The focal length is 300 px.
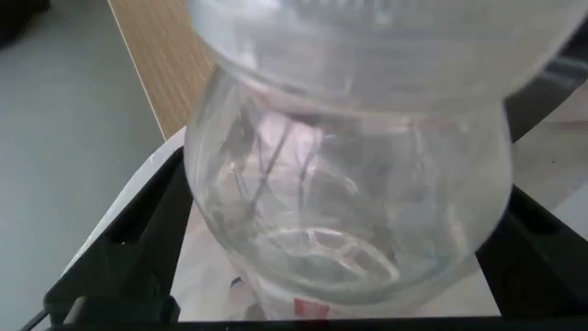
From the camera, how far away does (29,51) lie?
1.258 metres

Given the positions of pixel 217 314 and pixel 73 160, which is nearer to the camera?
pixel 217 314

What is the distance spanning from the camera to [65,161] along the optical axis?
1.022 metres

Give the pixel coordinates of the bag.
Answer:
(198, 275)

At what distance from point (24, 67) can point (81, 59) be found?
0.221 metres

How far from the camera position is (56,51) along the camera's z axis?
1259mm

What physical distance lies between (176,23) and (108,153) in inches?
35.57

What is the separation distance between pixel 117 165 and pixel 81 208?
17.0 centimetres

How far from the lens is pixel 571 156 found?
0.179 meters

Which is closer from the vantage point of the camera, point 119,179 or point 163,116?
point 163,116

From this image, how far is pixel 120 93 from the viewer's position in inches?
45.51

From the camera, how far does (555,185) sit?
7.20 inches

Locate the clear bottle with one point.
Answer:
[349, 184]

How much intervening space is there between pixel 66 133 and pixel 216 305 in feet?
3.896

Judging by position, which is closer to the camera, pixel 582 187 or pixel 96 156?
pixel 582 187

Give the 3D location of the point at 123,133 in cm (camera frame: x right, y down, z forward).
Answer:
(-60.6, -11.2, 106.9)

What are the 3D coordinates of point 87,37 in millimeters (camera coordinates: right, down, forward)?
(-895, -558, 1298)

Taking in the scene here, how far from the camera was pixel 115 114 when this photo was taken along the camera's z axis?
1.108m

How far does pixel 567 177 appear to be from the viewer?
0.591 feet
